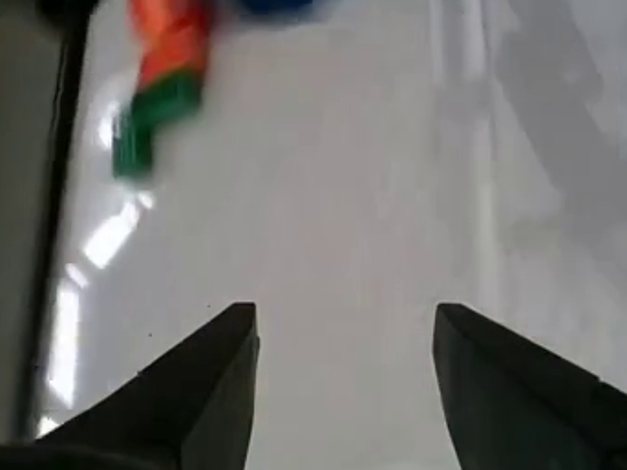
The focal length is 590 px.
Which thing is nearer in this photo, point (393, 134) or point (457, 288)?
point (457, 288)

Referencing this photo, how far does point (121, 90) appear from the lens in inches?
21.84

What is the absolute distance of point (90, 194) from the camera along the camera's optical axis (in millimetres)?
551

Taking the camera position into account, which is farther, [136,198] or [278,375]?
[136,198]

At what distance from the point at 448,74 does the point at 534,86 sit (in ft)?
0.17

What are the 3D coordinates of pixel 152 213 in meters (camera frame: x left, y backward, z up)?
(0.136, -0.491, 0.018)

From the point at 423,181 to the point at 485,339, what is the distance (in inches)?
10.47

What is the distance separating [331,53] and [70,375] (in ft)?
1.17

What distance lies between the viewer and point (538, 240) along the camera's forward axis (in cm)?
30.5

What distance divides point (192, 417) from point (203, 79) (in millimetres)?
451

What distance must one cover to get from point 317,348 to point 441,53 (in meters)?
0.19

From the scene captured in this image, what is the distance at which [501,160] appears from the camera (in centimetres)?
32.5

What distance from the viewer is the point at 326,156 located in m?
0.40

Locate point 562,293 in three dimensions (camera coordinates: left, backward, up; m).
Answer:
(-0.119, -0.293, -0.028)

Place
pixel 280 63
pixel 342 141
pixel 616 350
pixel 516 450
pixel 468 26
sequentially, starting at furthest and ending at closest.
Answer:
1. pixel 280 63
2. pixel 342 141
3. pixel 468 26
4. pixel 616 350
5. pixel 516 450

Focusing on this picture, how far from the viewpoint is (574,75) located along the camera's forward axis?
311 mm

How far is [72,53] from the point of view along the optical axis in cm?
62.7

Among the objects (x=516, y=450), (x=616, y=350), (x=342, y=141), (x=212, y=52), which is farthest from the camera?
(x=212, y=52)

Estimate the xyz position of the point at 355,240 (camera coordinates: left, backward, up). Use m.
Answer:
(-0.025, -0.368, -0.003)

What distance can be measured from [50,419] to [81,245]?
0.16 metres

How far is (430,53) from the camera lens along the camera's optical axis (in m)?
0.36

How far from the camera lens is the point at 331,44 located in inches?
16.20

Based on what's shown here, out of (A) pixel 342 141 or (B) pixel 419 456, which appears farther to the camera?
(A) pixel 342 141
